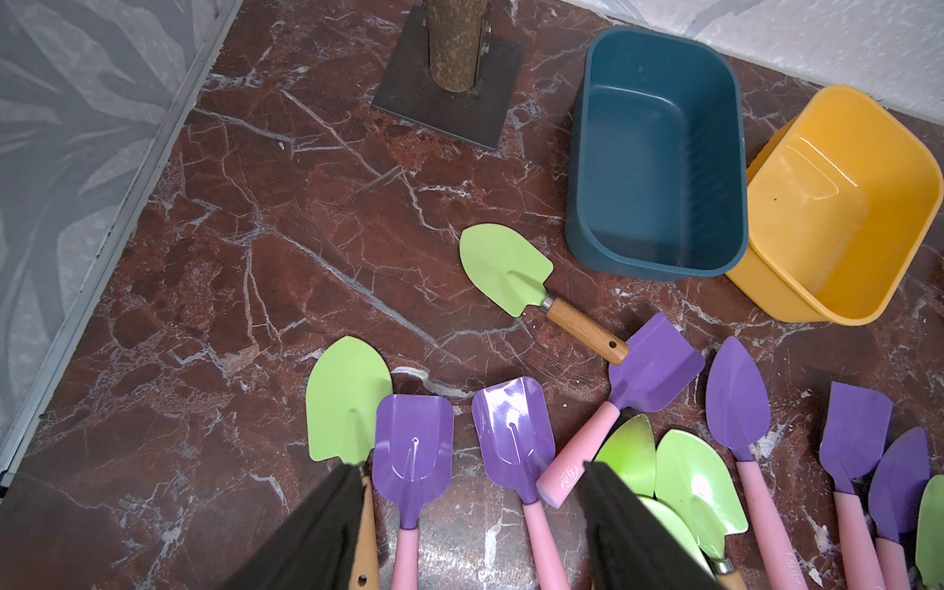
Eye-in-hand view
After a top-bottom mirror of this image, would the shovel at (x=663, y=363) sit in the right or left half?
A: left
B: right
-> B
Sliding the shovel straight sideways out of the frame, which way is the longer trip, left or right?
A: right
B: left
-> B
